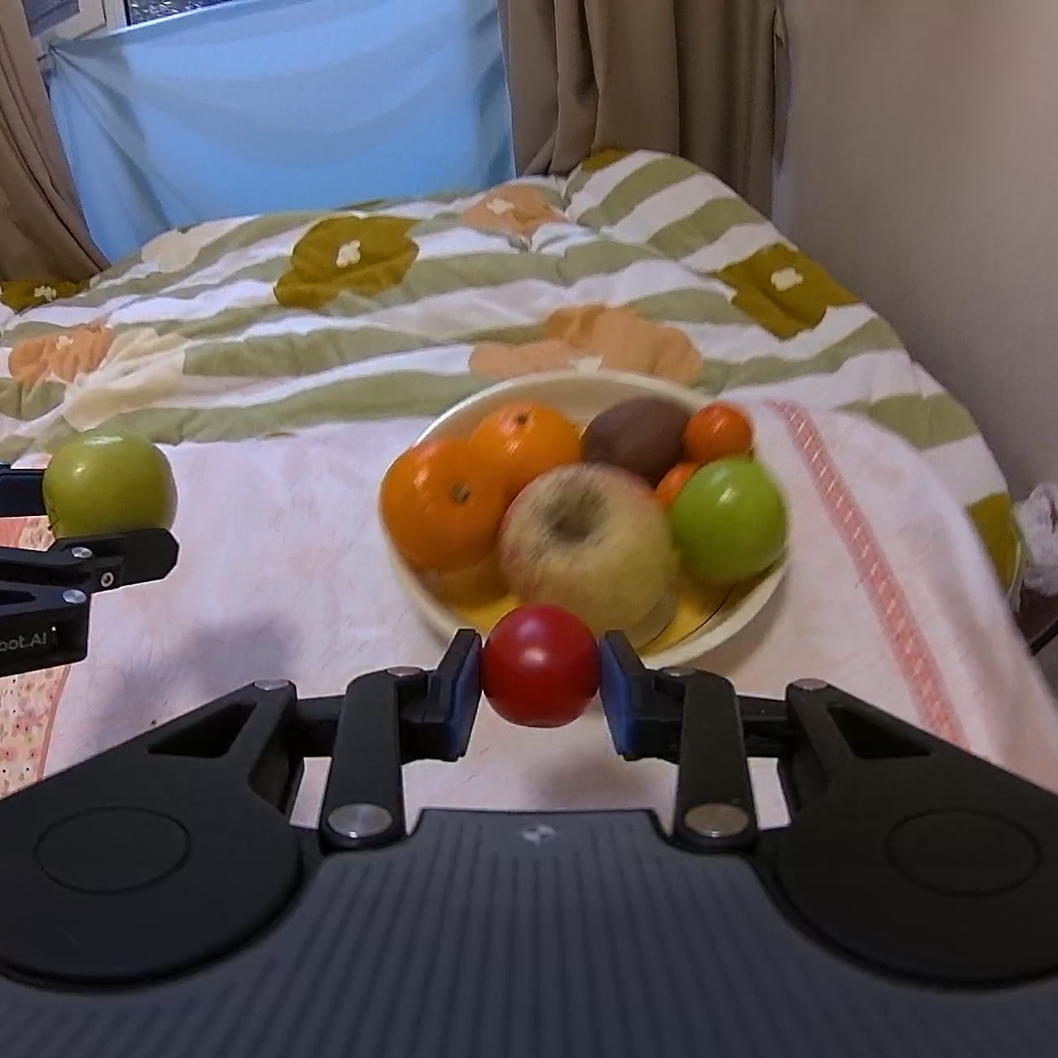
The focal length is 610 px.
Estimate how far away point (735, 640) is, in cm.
27.0
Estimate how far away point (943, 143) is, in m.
0.686
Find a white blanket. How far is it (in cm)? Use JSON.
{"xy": [283, 554], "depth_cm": 31.8}
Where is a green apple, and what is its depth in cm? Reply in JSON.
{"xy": [727, 518], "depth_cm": 24.1}
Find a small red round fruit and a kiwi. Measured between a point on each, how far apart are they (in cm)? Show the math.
Small red round fruit: pixel (539, 666), depth ~ 12.9 cm
Kiwi: pixel (637, 440), depth ~ 31.2 cm
Gap in the image plane ~ 8.5 cm
Depth gap = 31.2 - 12.9 = 18.3 cm
Straight-line distance = sqrt(gap in the image plane**2 + depth gap**2) = sqrt(8.5**2 + 18.3**2) = 20.2 cm
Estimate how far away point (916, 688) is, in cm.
24.2
